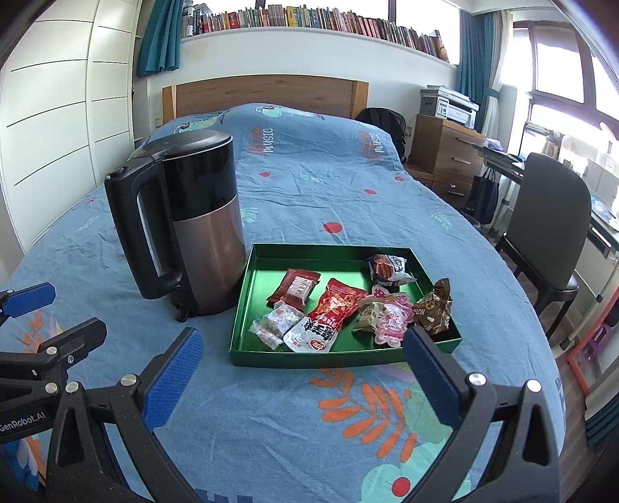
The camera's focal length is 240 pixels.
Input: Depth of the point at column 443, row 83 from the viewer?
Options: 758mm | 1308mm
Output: 1308mm
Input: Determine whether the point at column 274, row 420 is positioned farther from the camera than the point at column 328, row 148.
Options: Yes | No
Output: No
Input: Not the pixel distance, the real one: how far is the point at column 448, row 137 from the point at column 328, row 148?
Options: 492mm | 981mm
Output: 981mm
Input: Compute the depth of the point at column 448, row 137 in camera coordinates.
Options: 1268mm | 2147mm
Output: 1268mm
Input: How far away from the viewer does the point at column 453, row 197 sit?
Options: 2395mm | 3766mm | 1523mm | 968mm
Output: 1523mm
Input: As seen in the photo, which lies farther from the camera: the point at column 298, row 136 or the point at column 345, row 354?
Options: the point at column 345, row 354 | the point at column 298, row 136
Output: the point at column 298, row 136
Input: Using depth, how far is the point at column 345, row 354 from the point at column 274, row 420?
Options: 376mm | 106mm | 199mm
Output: 106mm
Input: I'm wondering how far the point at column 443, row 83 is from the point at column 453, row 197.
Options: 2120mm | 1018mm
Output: 1018mm
